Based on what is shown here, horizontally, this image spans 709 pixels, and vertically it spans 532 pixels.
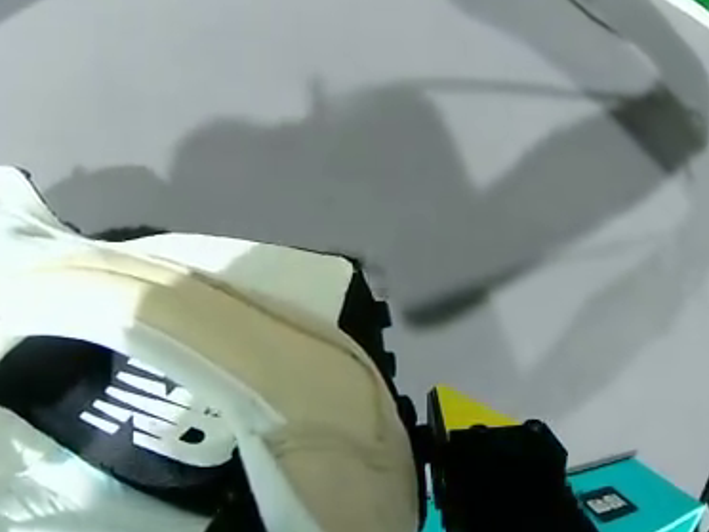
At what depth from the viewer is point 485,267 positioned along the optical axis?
13.31 inches

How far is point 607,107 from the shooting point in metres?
0.34

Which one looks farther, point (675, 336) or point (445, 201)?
point (675, 336)

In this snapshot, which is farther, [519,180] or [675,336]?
[675,336]

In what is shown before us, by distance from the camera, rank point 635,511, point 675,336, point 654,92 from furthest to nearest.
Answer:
point 675,336
point 654,92
point 635,511

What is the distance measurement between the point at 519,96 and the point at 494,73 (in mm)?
32

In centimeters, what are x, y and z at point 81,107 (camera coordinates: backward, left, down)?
(-28.2, 25.4, -13.3)

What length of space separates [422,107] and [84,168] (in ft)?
0.99

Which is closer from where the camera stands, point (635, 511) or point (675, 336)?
point (635, 511)

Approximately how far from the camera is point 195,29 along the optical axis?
0.29 metres

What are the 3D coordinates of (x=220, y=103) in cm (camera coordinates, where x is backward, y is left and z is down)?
(-29.8, 11.3, -12.9)

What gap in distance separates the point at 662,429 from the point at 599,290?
0.26 metres

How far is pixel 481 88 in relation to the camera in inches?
12.60

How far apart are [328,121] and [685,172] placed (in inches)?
16.59

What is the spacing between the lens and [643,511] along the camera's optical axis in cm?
27.8

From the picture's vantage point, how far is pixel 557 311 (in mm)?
352

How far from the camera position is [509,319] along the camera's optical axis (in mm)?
346

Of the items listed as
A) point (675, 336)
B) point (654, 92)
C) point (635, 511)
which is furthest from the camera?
point (675, 336)

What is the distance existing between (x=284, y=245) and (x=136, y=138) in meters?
0.16

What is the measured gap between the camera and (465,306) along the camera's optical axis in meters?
0.34

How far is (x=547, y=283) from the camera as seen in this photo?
0.35 meters

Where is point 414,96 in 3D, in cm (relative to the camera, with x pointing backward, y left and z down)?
(-31.5, -4.8, -14.2)

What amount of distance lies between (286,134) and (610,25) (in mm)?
377
